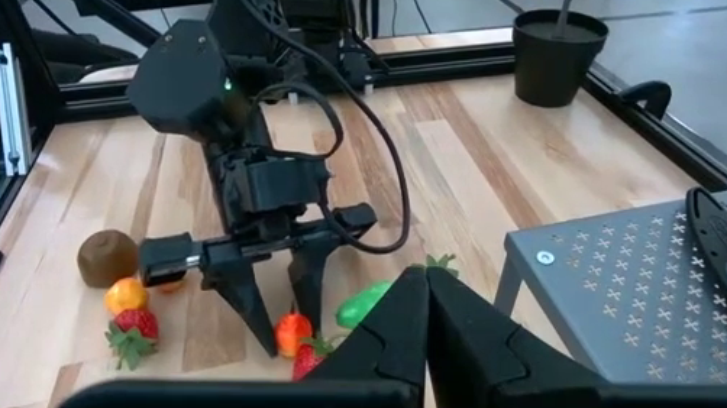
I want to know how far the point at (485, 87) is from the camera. I'd estimate 68.4 cm.
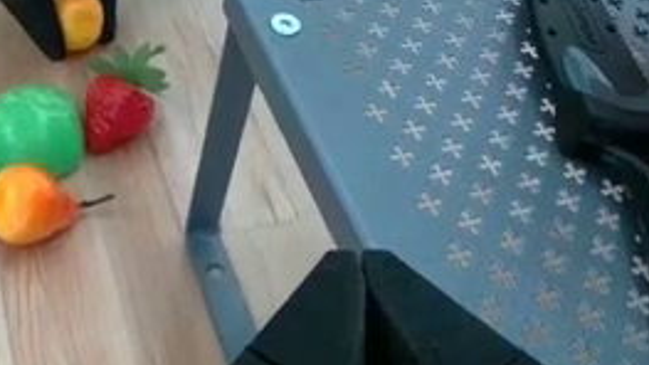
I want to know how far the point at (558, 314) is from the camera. I'd estimate 19.5 cm.
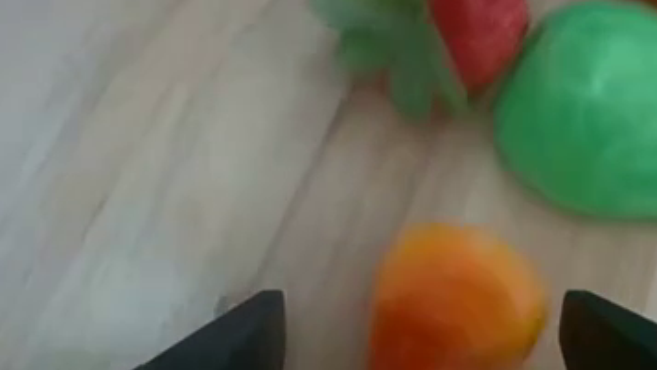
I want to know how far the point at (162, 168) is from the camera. I'd estimate 12.2 cm.
